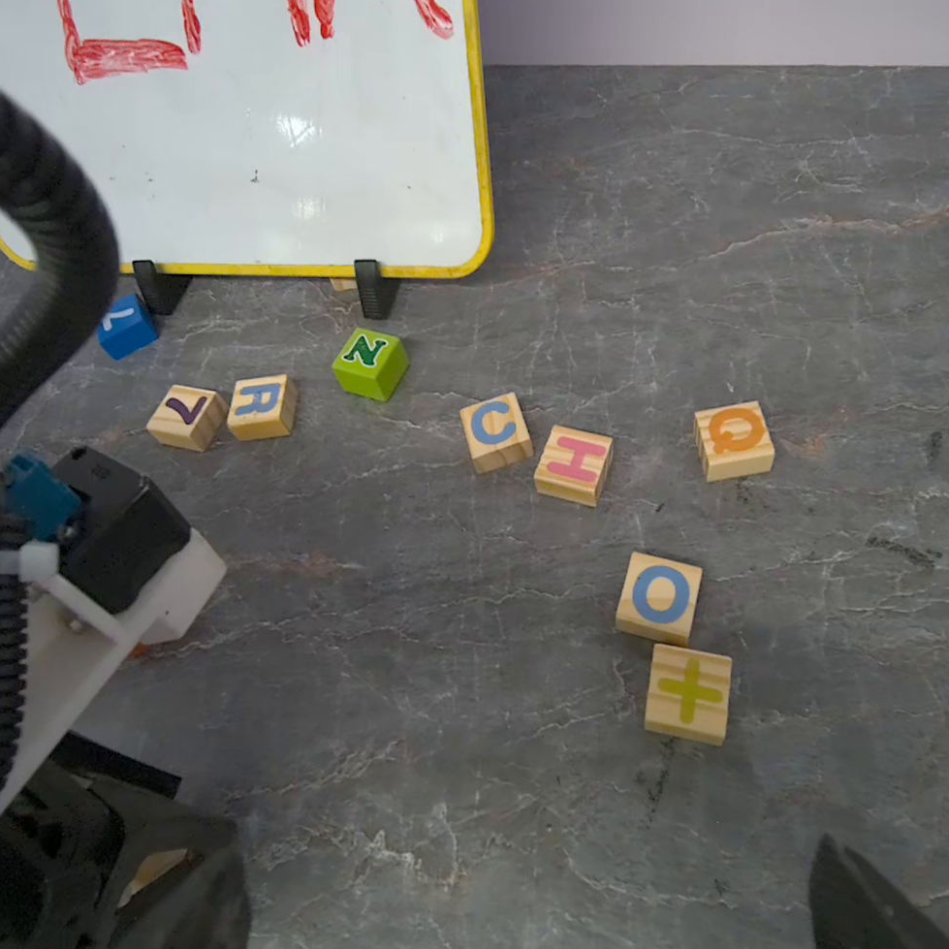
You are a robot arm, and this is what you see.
If the block at pixel <686, 708> gets towed away from the middle of the image, which side goes last, right or left?
left
If the blue cube at pixel <130, 332> were pushed toward the left edge of the photo, would it get horizontally farther from the block at pixel <686, 708>?
yes
Would a depth camera at this viewpoint give the blue cube at pixel <130, 332> a greater depth reading than the block at pixel <686, 708>?
yes
